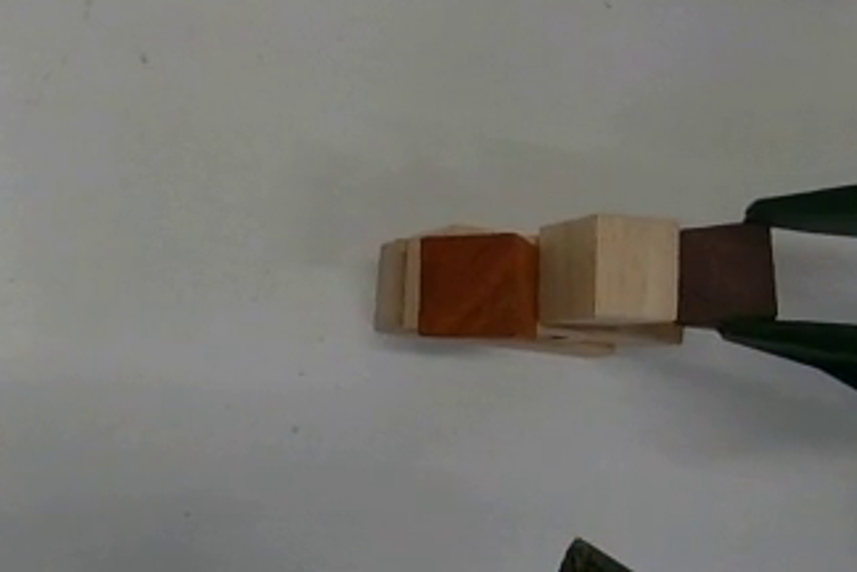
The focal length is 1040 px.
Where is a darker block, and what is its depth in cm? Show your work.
Position in the image: (480, 282)
Edges: (421, 286), (538, 286)
Size in pixels = 538 - 421 = 117 px
True size: about 3.5 cm
Depth = focal length * true size / size in pixels = 1040 * 3.5 / 117 = 31.1 cm
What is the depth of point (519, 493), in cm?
37.3
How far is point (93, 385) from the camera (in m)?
0.317
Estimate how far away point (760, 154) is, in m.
0.406
